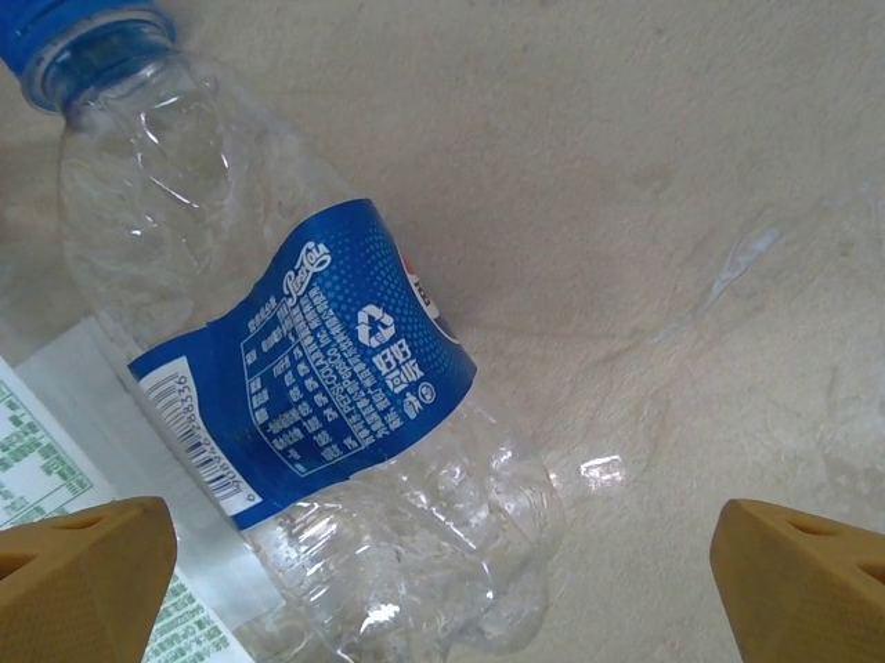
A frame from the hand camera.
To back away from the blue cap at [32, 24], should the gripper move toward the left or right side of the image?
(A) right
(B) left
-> A
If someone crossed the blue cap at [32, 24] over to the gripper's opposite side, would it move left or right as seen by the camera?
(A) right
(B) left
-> A
